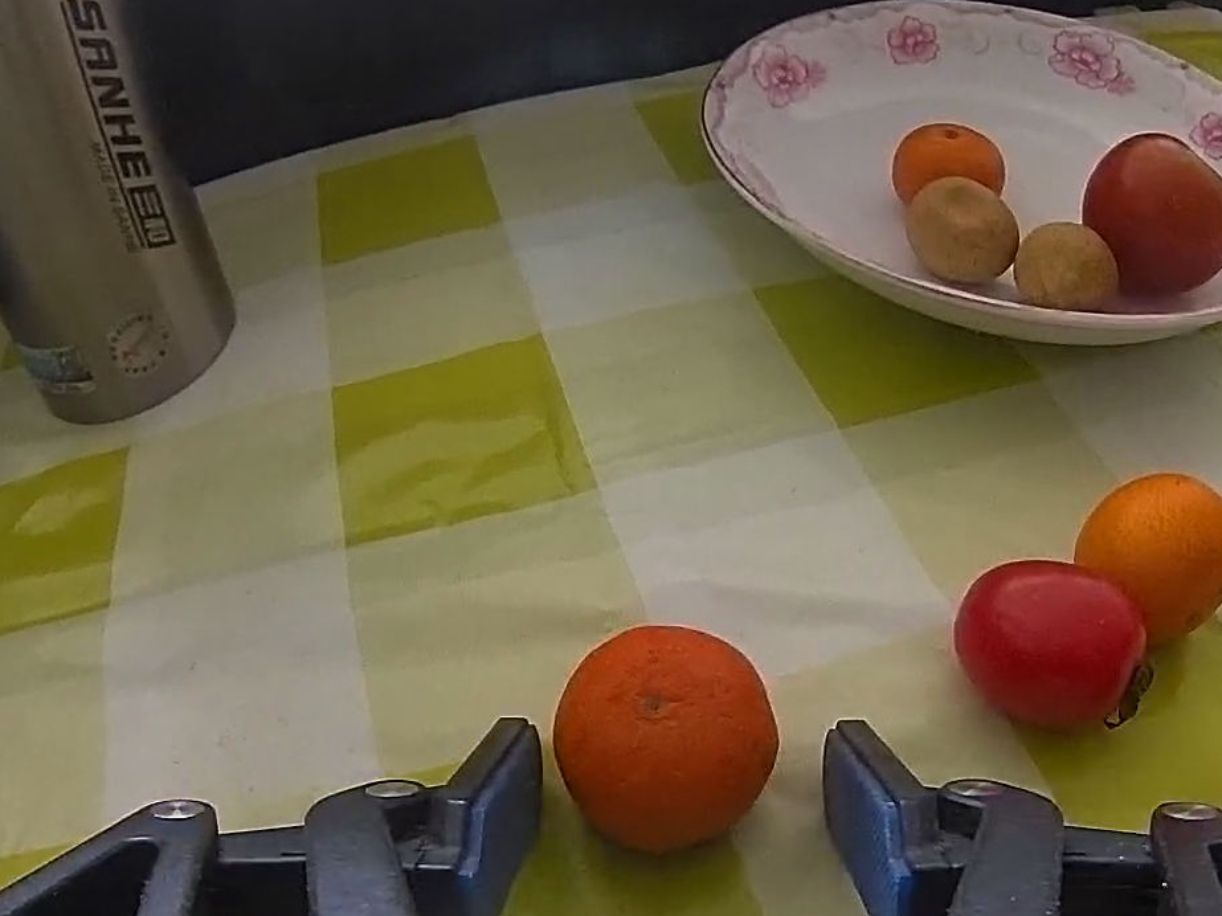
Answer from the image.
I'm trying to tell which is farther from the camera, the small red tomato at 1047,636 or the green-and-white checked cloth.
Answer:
green-and-white checked cloth
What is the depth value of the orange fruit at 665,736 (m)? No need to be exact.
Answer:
0.14
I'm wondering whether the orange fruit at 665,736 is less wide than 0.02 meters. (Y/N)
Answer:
N
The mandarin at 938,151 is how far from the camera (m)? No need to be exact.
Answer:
0.25
